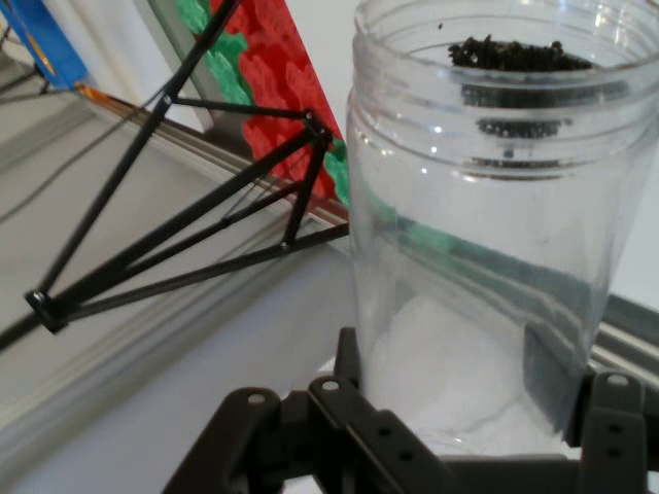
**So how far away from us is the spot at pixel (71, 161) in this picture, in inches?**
90.0 inches

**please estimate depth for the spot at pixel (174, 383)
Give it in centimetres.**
99.1 centimetres

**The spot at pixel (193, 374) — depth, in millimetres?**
994 millimetres

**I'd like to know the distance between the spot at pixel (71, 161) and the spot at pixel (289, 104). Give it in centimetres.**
157.1 centimetres

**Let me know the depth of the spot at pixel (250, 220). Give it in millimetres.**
1252 millimetres

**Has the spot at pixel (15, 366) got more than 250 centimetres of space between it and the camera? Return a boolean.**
false

